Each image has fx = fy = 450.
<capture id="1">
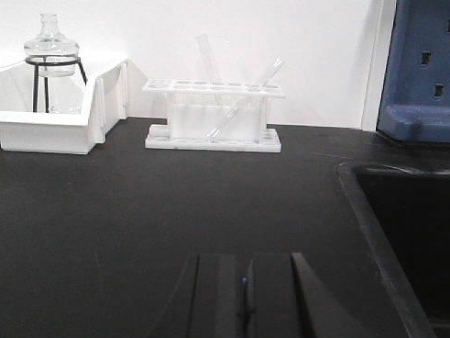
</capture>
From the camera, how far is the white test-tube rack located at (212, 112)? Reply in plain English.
73.0 centimetres or so.

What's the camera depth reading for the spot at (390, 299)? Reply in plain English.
40.3 centimetres, roughly.

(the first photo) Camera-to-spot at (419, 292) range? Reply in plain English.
Approximately 72.8 centimetres.

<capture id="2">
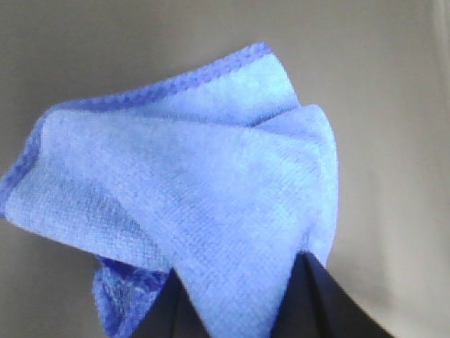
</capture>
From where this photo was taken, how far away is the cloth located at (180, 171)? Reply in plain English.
It's about 11.4 centimetres away.

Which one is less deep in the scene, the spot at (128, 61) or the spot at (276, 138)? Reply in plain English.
The closer one is the spot at (276, 138).

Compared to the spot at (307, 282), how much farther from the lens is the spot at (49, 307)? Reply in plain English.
Approximately 8.3 centimetres.

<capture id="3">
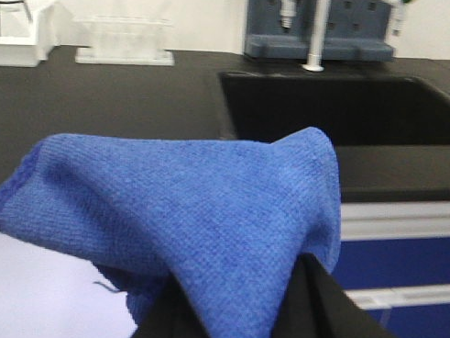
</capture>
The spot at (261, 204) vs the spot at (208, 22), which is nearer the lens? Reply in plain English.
the spot at (261, 204)

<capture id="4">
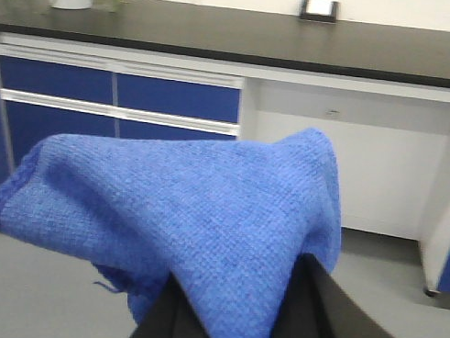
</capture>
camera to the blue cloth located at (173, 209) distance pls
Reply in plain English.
10.5 centimetres, roughly.

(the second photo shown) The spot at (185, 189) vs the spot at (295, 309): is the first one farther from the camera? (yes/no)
Yes

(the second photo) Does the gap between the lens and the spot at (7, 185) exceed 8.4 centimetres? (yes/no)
Yes

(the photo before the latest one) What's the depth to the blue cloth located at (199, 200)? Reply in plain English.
Around 10.8 centimetres.

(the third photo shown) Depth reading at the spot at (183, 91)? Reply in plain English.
The spot at (183, 91) sits about 94.0 centimetres away.

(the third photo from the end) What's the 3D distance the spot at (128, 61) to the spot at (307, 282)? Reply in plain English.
About 12.5 centimetres apart.

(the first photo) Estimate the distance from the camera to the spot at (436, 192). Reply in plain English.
The spot at (436, 192) sits about 67.5 centimetres away.

